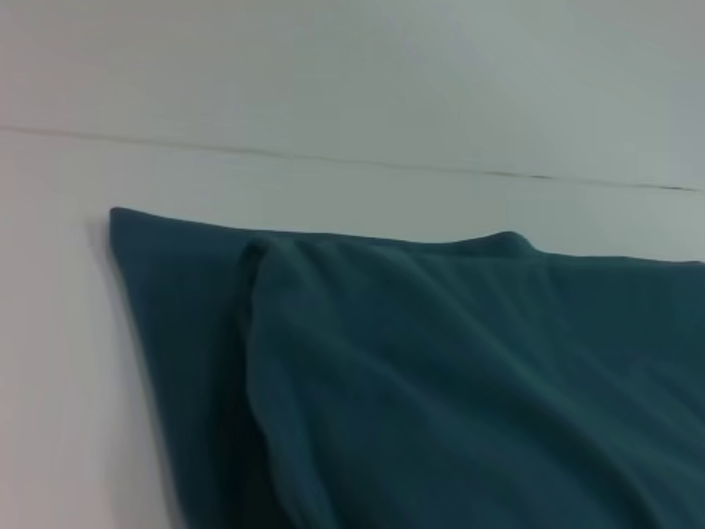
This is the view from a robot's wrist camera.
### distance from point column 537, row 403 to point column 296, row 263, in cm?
10.2 cm

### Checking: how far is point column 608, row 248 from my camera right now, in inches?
18.1 in from the camera.

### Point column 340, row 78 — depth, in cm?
The camera is 50.4 cm from point column 340, row 78.

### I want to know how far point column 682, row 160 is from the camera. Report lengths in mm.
Roughly 599 mm from the viewpoint.

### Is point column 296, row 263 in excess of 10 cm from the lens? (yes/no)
Yes

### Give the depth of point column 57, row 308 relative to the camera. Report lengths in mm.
Looks like 287 mm.

